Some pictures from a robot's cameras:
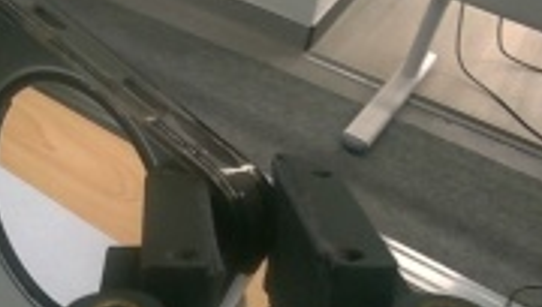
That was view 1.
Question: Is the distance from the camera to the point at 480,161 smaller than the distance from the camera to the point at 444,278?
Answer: no

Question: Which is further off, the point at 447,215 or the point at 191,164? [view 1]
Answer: the point at 447,215

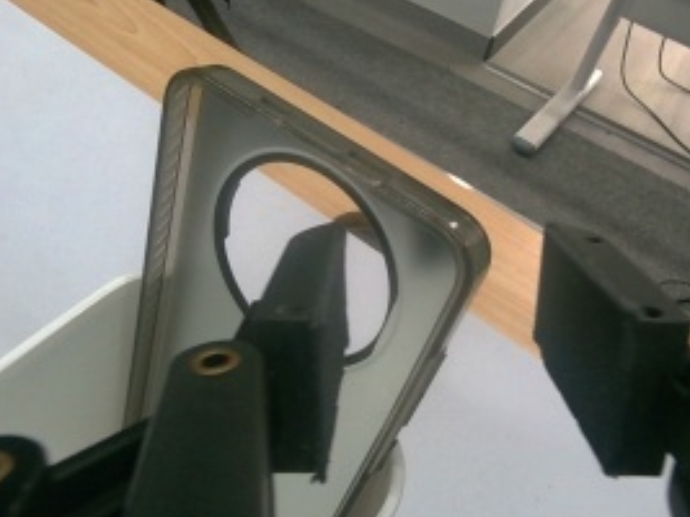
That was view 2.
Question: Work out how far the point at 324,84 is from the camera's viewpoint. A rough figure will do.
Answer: 1.5 metres

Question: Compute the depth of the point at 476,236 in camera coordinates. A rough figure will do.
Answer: 0.1 metres

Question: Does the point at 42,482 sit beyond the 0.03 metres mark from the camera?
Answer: yes

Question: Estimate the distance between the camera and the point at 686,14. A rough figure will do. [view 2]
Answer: 1.3 metres

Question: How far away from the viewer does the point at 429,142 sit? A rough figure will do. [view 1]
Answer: 1.6 metres

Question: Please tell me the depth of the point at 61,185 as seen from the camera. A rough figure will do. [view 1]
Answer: 0.5 metres

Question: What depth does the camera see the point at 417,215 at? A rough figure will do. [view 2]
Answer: 0.1 metres

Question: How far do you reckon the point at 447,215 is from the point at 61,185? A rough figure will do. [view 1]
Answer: 1.1 metres

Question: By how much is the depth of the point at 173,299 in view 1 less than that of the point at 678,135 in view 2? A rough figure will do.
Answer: 1.4 metres

